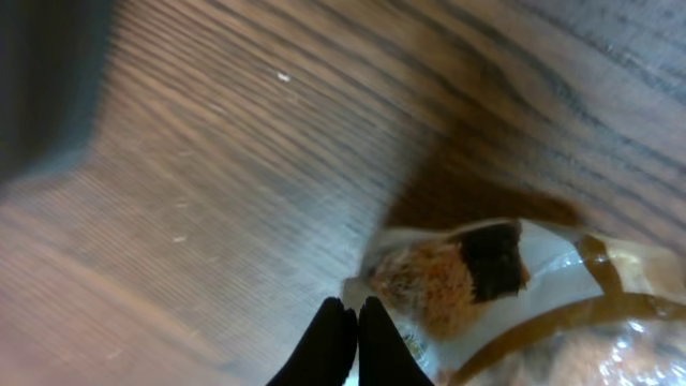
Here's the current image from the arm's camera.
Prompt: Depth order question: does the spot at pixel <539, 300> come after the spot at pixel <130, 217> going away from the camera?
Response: no

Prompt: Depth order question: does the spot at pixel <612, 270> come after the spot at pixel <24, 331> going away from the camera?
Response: no

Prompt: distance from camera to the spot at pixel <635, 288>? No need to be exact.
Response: 89 mm

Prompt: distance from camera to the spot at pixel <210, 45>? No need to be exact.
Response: 108 mm

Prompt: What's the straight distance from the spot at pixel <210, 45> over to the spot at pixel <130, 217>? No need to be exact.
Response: 84 mm

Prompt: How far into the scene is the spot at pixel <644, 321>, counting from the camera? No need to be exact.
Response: 90 mm

